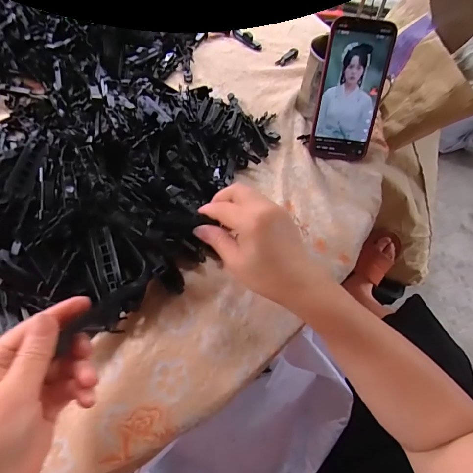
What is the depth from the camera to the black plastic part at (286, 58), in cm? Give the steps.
Edge pixels: (276, 65), (297, 49)
Physical size across the view ~ 4.5 cm
Size in pixels = sqrt((297 - 276)**2 + (65 - 49)**2) = 26 px
Focal length ~ 340 px
Depth = focal length * physical size / size in pixels = 340 * 4.5 / 26 = 58.8 cm
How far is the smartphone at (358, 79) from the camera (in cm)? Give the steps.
Edge pixels: (367, 17), (338, 159)
Physical size across the view ~ 17.7 cm
Size in pixels = sqrt((367 - 338)**2 + (159 - 17)**2) = 145 px
Depth = focal length * physical size / size in pixels = 340 * 17.7 / 145 = 41.5 cm
